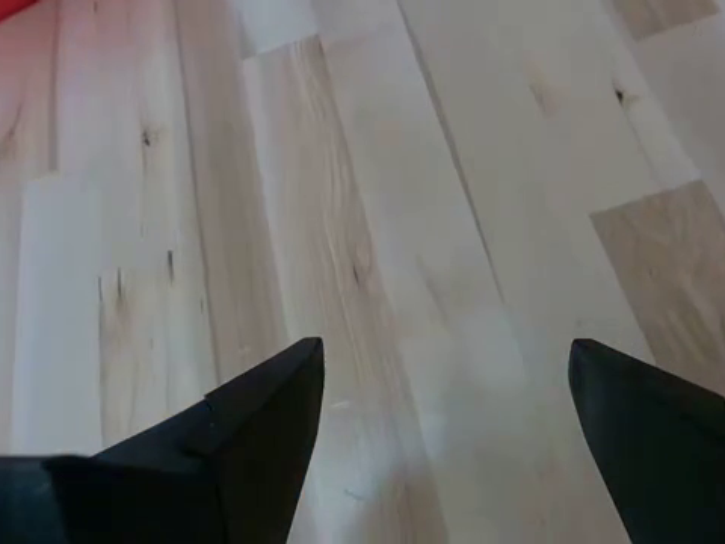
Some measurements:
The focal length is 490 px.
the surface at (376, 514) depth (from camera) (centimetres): 17.2
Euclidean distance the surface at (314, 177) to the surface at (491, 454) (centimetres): 14.1
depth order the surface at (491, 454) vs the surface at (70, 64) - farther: surface at (70, 64)
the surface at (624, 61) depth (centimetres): 20.8
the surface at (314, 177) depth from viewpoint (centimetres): 23.0
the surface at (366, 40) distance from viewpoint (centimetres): 25.1
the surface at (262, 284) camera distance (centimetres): 21.8
